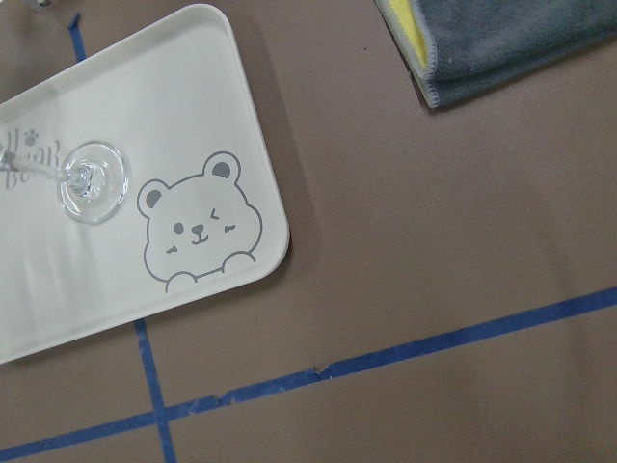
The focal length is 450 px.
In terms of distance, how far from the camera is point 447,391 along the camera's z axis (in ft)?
0.916

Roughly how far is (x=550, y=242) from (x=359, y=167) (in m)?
0.130

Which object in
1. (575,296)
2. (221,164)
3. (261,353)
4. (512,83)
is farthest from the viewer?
(221,164)

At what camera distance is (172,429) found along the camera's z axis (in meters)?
0.331

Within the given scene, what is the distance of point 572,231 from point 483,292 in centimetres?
6.4

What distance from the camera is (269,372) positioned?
314 millimetres

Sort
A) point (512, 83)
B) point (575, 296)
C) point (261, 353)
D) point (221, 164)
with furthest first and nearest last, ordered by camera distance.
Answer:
point (221, 164) → point (261, 353) → point (512, 83) → point (575, 296)

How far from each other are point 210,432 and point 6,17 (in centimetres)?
42.5

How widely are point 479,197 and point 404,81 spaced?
9.5 centimetres

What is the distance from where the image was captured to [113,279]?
14.07 inches

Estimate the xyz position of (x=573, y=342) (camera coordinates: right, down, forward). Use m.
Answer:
(0.155, 0.066, 0.262)

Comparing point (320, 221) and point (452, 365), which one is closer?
point (452, 365)

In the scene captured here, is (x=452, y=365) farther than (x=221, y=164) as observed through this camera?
No

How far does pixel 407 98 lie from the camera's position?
12.02 inches

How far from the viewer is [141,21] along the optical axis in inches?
14.86

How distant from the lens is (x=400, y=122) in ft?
1.001

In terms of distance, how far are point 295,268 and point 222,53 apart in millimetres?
179

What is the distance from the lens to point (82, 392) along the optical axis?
1.172ft

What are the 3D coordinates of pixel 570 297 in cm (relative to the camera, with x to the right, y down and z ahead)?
(15.5, 4.0, 26.5)

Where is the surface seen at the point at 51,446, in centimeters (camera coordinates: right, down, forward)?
(-21.0, 17.6, 36.1)

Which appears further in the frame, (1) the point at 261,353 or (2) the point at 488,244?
(1) the point at 261,353

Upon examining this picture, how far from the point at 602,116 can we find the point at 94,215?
0.373 meters

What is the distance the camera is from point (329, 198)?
314 millimetres
